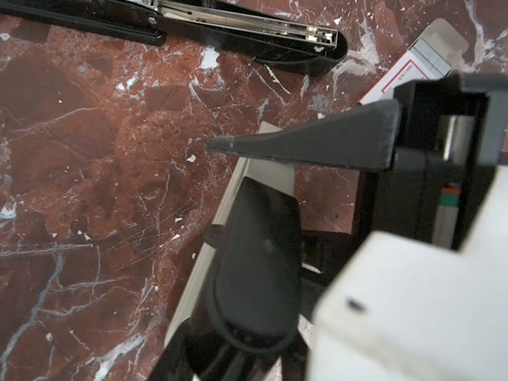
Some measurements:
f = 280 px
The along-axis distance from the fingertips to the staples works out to 19.9 cm.
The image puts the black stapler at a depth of 19.6 cm.
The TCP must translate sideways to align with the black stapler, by 6.4 cm to the left.
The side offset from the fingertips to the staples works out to 17.5 cm to the right.
